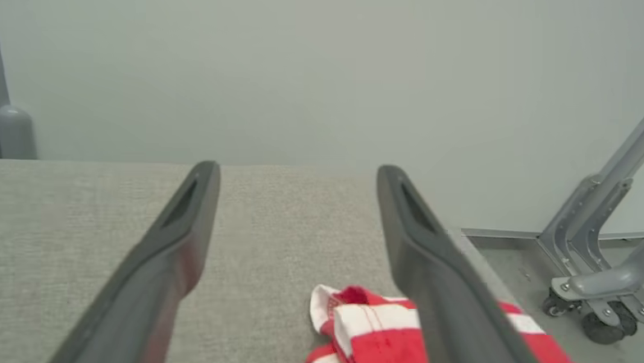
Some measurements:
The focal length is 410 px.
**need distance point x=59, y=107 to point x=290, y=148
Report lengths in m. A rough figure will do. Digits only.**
0.32

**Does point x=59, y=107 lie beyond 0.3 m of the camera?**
yes

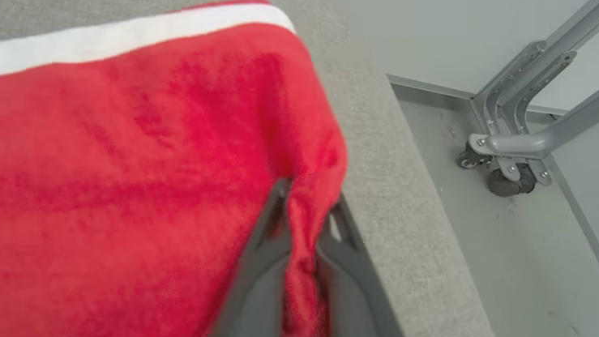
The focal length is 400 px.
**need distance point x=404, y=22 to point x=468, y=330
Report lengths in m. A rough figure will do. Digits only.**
0.64

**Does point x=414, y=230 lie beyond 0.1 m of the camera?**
yes

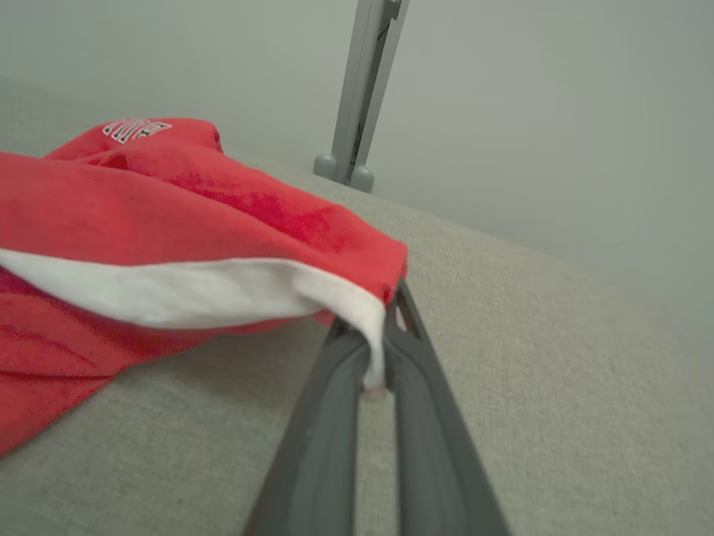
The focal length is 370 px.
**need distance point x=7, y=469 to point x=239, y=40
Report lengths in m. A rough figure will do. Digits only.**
0.60

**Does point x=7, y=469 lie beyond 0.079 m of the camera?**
yes

